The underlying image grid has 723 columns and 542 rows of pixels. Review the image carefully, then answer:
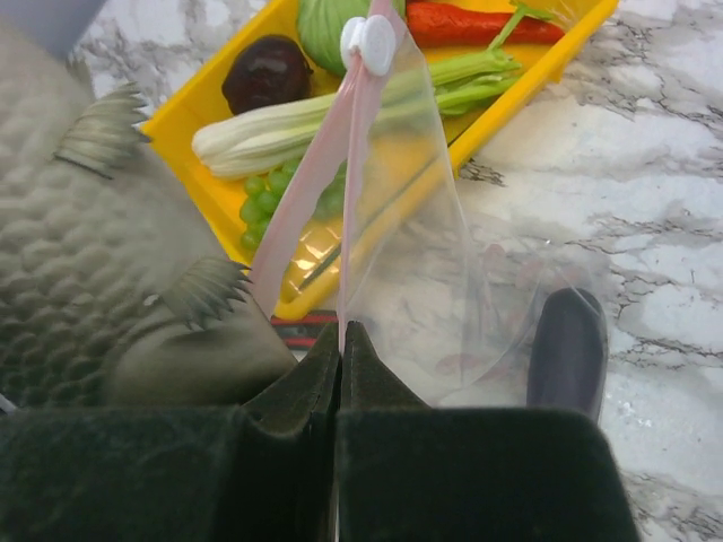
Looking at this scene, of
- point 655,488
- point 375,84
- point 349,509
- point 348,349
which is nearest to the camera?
point 349,509

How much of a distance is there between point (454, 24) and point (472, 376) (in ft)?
1.024

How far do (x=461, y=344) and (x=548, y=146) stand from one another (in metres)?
0.190

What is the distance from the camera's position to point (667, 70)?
0.379m

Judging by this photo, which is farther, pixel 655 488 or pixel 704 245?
pixel 704 245

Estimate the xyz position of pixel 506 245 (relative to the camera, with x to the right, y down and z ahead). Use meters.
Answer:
(0.120, -0.023, 0.375)

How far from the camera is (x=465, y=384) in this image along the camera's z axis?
1.170 ft

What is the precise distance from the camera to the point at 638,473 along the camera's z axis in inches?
12.42

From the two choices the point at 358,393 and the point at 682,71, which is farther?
the point at 682,71

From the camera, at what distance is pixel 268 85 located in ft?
1.288

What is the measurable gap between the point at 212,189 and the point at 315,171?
0.325 meters

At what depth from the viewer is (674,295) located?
0.337 meters

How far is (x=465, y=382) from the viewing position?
1.172 ft

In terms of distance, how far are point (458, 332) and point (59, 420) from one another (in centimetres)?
35.0

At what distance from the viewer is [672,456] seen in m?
0.313

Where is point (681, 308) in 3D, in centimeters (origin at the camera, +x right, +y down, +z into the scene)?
(24.2, 2.7, 33.4)

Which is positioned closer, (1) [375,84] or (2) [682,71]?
(1) [375,84]

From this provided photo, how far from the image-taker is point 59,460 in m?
0.032

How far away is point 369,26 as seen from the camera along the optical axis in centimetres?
12.6

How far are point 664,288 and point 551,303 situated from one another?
0.086 metres

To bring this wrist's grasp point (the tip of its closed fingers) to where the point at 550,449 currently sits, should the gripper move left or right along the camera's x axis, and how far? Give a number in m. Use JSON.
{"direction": "right", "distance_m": 0.020}

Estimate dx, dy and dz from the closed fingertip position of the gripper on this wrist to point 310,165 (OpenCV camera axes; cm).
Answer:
(-1.3, -5.7, 0.3)

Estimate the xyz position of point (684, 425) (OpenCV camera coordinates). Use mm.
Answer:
(231, 110, 316)

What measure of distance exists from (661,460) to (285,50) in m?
0.444

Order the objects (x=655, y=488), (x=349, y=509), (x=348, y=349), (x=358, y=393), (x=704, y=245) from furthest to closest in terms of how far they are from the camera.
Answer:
(x=704, y=245) > (x=655, y=488) > (x=348, y=349) > (x=358, y=393) > (x=349, y=509)

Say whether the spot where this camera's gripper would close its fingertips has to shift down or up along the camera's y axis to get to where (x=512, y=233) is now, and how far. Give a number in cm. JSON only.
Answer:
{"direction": "up", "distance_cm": 5.4}

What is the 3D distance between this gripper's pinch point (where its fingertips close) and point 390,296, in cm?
23.8
